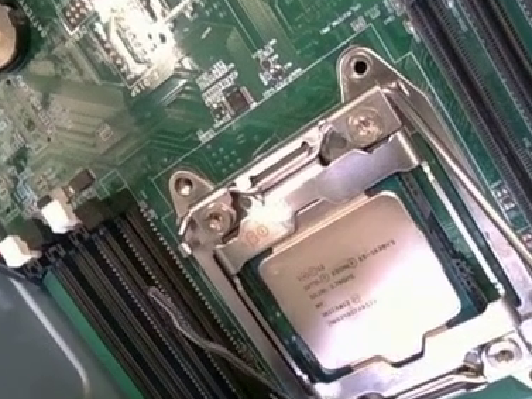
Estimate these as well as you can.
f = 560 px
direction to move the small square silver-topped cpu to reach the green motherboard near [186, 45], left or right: left
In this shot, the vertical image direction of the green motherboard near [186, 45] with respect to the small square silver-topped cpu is up.
